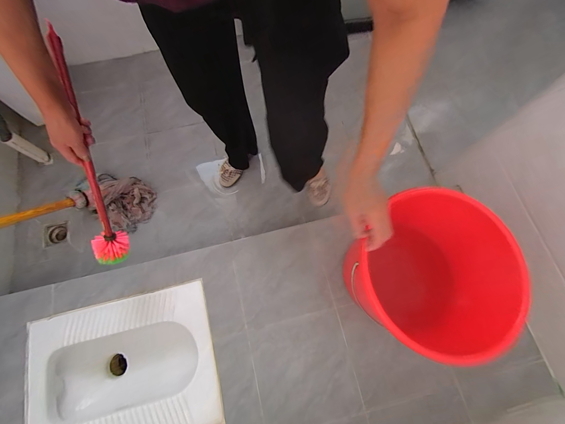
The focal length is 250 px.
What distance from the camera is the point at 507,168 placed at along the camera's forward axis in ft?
2.557

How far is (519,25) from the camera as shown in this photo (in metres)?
1.309

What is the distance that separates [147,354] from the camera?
0.932m

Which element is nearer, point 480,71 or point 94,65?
point 94,65

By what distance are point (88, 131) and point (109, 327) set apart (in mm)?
644

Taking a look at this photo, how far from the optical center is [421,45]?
0.291m

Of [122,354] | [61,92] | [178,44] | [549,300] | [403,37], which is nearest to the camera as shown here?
[403,37]

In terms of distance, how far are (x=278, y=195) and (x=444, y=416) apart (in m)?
0.925

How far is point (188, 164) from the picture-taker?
1142 mm

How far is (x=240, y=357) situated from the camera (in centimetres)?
79.2

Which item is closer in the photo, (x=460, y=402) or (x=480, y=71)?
(x=460, y=402)

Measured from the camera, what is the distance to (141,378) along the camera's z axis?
2.926 ft

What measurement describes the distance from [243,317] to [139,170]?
76.3cm

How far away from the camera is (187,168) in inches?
44.82

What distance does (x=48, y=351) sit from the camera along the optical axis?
797 millimetres

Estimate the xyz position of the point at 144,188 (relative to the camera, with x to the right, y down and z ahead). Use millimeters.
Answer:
(-590, -102, 1061)

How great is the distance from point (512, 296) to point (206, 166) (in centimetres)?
112.5

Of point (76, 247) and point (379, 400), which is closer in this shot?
point (379, 400)

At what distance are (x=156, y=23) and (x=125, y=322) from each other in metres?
0.868

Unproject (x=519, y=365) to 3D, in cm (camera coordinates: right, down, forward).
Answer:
(76.1, 49.3, 79.6)

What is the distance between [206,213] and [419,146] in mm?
1006

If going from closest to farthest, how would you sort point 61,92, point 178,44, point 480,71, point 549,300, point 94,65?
point 61,92 < point 178,44 < point 549,300 < point 94,65 < point 480,71

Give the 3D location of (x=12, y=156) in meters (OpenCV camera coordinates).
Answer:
(-1.138, -0.234, 1.045)
